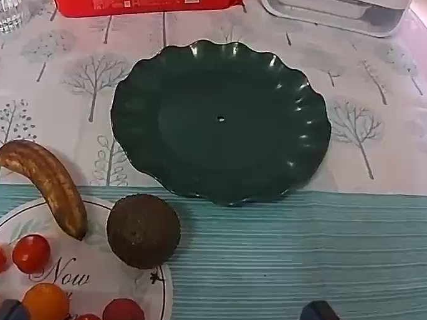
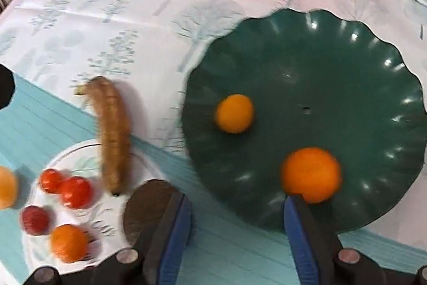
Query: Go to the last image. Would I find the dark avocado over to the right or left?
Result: Left.
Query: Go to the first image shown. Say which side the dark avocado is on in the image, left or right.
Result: Left.
